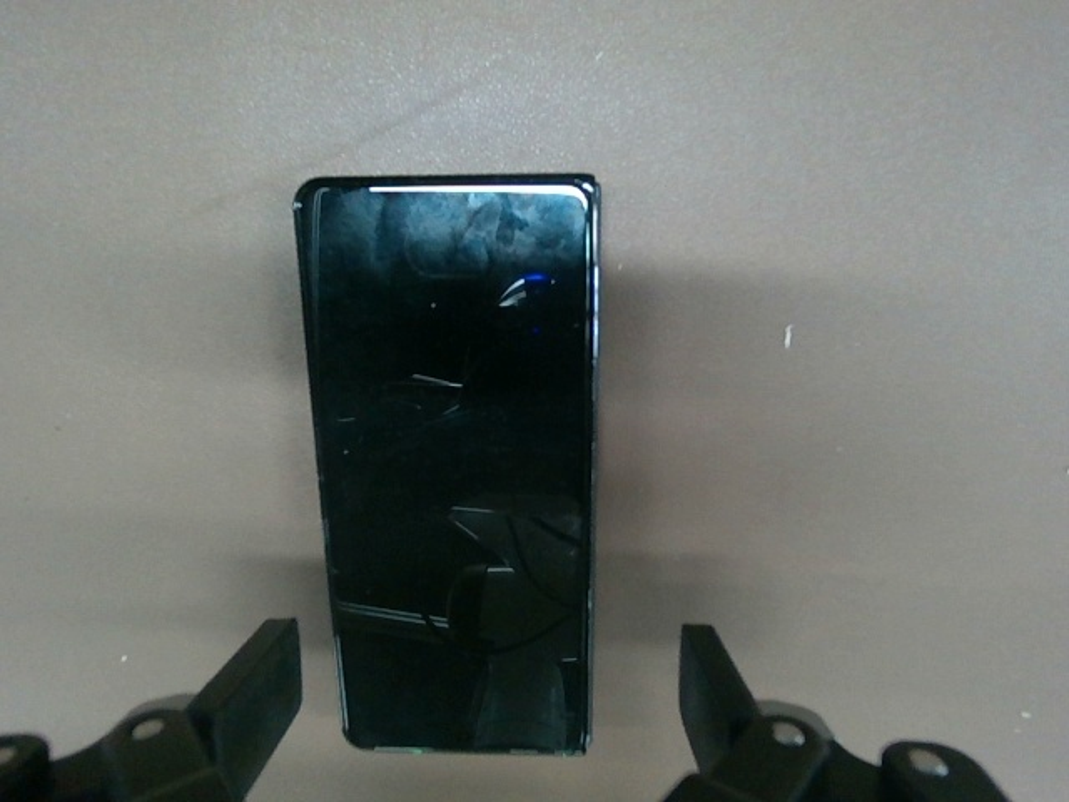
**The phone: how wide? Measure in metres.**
Best guess: 0.069 m.

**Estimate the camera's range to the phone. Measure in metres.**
0.150 m or so.

